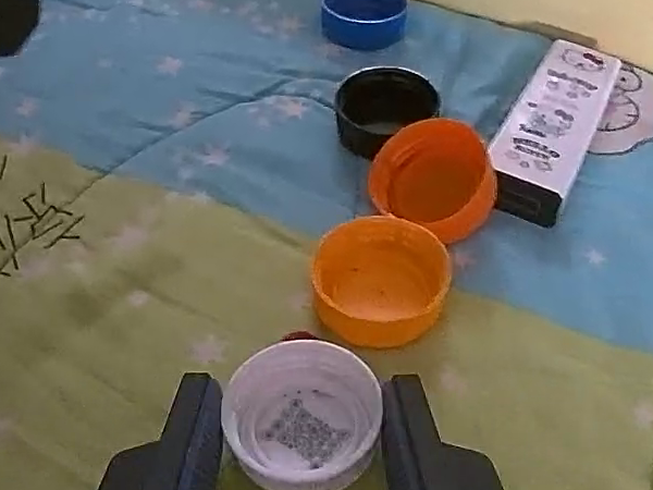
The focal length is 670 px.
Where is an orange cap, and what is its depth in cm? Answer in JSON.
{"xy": [436, 179], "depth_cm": 16.2}
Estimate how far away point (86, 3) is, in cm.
25.3
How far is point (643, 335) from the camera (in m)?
0.14
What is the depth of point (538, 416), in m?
0.13
